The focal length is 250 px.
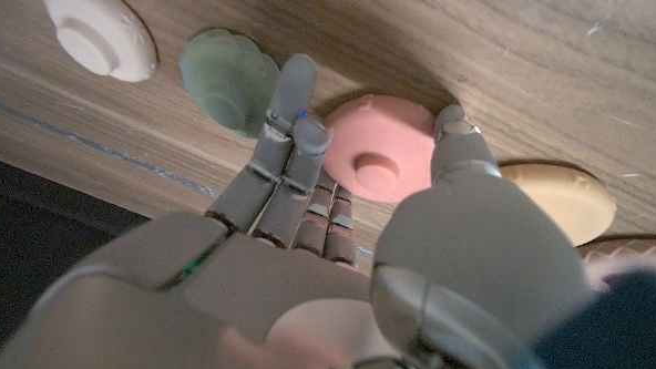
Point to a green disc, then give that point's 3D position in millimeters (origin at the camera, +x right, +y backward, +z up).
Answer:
(227, 80), at (-51, -127, 49)

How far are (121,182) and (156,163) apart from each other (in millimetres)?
136

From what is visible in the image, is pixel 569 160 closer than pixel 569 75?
No

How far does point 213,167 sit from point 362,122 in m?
0.182

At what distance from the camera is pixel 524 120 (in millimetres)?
123

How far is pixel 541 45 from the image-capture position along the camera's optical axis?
98mm

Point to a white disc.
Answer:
(98, 30)

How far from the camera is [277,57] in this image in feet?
0.436

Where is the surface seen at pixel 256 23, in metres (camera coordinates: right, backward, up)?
(-0.035, -0.122, 0.072)

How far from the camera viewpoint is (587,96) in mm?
107

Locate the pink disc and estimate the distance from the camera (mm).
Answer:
(379,149), 134 mm

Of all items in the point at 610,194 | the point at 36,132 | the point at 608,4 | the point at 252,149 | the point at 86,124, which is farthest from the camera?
the point at 36,132

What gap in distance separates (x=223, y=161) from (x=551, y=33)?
0.232 metres

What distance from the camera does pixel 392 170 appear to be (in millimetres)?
136

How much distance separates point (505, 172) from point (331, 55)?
11.4cm

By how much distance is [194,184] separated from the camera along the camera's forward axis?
0.295 metres

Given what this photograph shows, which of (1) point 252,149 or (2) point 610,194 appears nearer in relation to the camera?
(2) point 610,194

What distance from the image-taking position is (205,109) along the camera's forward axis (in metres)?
0.144

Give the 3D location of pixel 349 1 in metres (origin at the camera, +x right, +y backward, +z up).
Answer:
(0.009, -0.104, 0.070)

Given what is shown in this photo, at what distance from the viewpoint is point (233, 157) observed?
22.5cm
